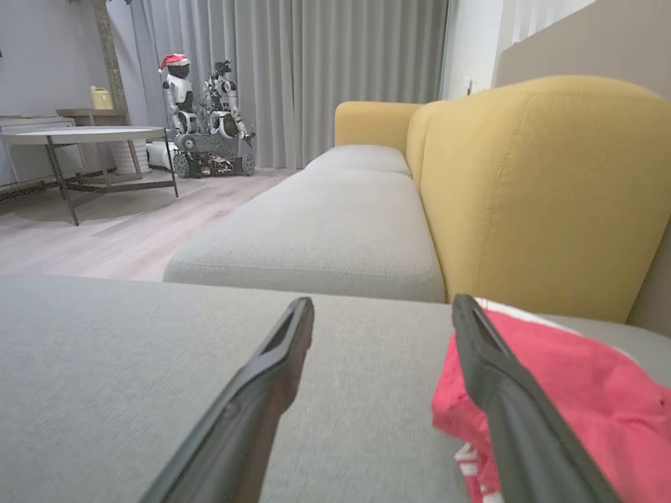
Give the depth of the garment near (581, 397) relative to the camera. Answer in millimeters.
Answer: ~216 mm
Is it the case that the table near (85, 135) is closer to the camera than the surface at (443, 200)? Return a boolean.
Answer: false
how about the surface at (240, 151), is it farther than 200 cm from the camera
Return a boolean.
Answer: true
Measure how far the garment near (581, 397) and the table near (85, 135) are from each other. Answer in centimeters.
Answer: ~232.9 cm
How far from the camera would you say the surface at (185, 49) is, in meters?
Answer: ~3.664 m
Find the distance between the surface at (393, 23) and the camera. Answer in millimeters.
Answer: ~3290 mm
